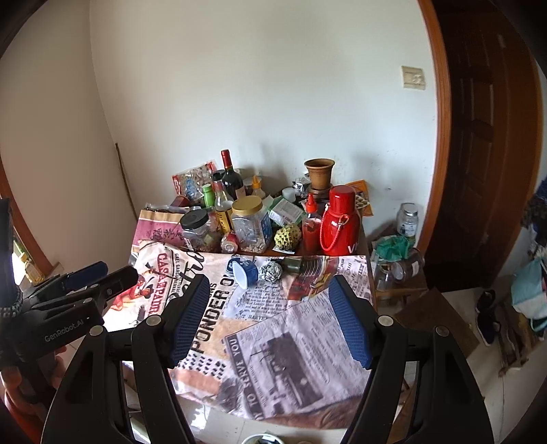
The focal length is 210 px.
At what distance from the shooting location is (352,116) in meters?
0.612

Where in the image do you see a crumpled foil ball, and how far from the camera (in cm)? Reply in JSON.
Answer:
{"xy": [271, 272], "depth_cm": 51.4}

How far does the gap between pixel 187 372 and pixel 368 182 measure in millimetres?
839

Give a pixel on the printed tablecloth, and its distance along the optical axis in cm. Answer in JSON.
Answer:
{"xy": [308, 342], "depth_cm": 37.2}

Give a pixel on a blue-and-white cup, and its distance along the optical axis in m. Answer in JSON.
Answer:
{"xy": [247, 273], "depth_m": 0.503}

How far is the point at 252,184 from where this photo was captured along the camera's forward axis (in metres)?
0.713

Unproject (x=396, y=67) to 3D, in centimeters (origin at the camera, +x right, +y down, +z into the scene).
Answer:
(43.2, -53.4, 45.3)

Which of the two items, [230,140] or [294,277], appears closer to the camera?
[294,277]

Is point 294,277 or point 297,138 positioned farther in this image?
point 297,138

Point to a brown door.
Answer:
(485, 171)

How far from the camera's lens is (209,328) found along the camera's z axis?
17.10 inches

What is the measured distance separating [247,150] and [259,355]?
2.261ft

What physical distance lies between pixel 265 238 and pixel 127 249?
883 mm

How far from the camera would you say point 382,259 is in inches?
27.30

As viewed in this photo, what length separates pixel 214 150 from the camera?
2.616 ft

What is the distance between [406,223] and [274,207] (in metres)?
0.534

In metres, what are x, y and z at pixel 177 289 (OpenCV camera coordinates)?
(-0.262, 0.186, 0.553)

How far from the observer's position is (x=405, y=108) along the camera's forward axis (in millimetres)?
532

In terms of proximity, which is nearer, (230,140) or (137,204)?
(230,140)

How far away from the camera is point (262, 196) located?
0.711m

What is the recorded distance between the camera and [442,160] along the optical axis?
0.576 m
